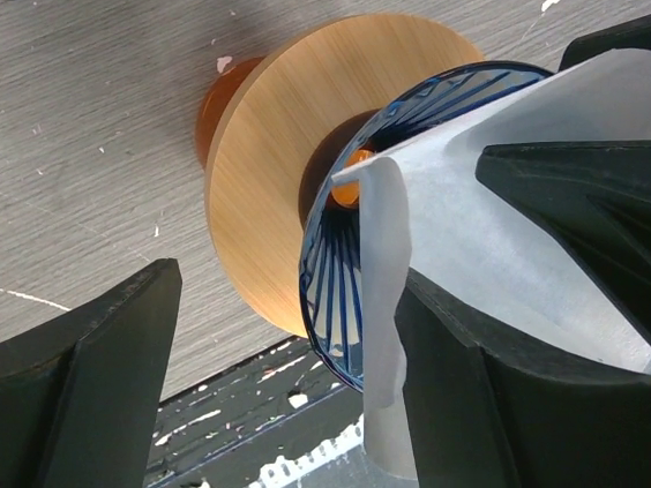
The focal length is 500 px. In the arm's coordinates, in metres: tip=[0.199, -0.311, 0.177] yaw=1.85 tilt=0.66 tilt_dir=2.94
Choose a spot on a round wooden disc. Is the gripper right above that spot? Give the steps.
Round wooden disc: pixel (296, 142)
Going straight down, the gripper lands at: (260, 251)
Offset right in the picture ≈ 0.011 m
Offset up in the picture ≈ 0.036 m
Picture right, in the arm's axes = (cos(yaw), sin(yaw)) = (cos(1.85), sin(1.85)) = (-0.276, 0.961)
Picture up, in the arm's axes = (-sin(yaw), cos(yaw)) = (-0.961, -0.276)
Move = offset right × picture right + offset up × picture up = 0.011 × (-0.276, 0.961) + 0.036 × (-0.961, -0.276) = (-0.038, 0.001) m
New position = tip + move = (0.199, -0.311) + (-0.038, 0.001) = (0.161, -0.310) m
Distance to move = √((-0.038)² + 0.001²) = 0.038 m
Lined up (within 0.02 m)? 0.038 ≥ 0.02, so no
